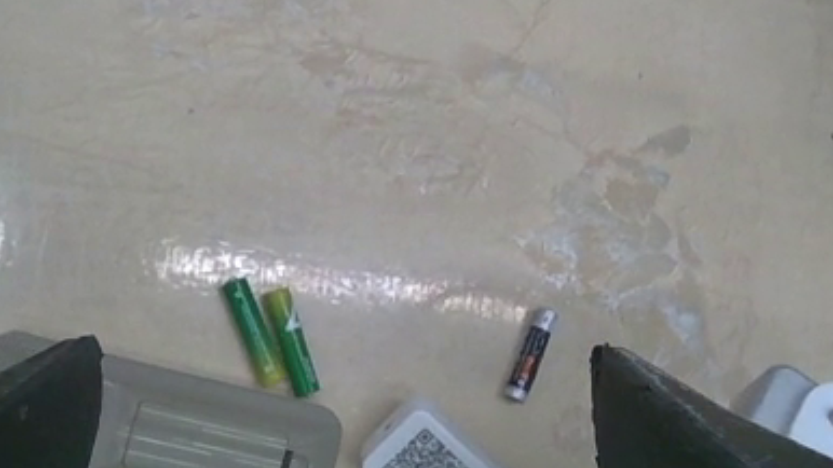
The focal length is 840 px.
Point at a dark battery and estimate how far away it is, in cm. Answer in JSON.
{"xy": [529, 354], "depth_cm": 36.4}
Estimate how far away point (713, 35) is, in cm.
44.0
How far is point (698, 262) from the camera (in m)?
0.412
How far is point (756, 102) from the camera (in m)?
0.442
